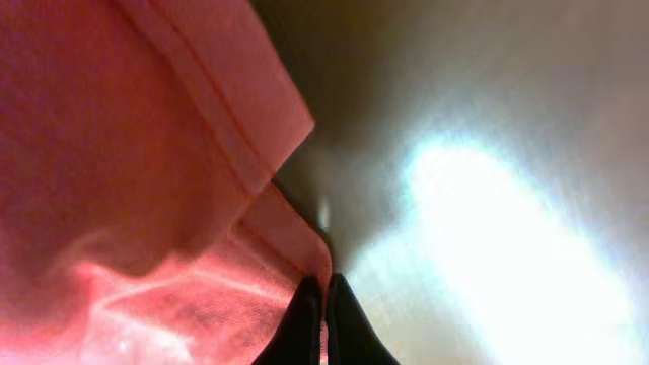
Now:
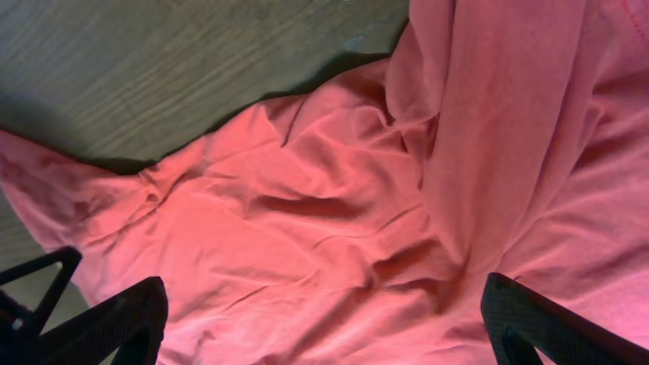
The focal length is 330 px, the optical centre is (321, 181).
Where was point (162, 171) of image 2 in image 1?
out of view
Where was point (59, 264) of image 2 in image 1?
out of view
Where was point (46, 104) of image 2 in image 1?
out of view
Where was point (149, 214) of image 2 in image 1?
out of view
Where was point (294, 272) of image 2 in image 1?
out of view
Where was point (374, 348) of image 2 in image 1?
out of view
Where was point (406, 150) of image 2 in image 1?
out of view
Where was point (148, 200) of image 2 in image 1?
out of view
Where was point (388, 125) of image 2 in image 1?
out of view
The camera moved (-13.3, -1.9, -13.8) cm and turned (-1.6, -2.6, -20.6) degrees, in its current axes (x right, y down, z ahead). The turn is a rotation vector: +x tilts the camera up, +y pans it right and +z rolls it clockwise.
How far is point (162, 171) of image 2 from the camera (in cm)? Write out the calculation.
In image 1: out of view, so can't triangulate
Depth ≈ 28.9 cm
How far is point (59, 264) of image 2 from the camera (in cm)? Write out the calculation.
In image 1: out of view, so can't triangulate
Depth ≈ 28.9 cm
